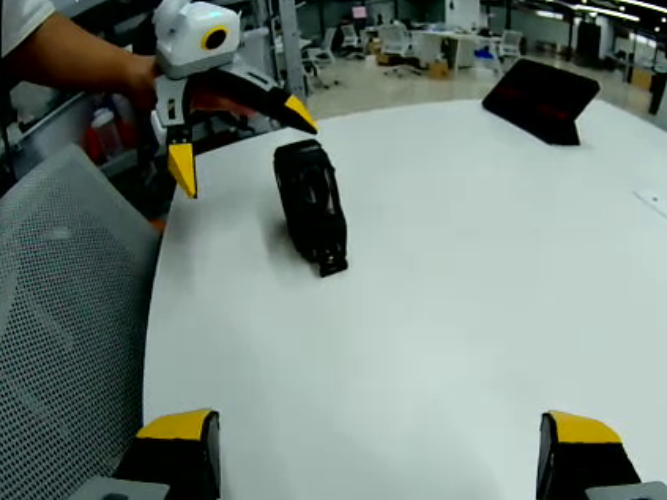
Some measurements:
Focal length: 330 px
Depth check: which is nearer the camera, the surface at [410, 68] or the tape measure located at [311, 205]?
The tape measure located at [311, 205]
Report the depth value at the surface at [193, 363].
Around 0.22 m
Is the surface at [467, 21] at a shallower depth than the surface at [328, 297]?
No
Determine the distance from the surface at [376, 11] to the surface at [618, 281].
Around 6.37 m
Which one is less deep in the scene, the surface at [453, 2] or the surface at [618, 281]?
The surface at [618, 281]
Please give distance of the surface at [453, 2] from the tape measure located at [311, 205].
Around 6.21 m
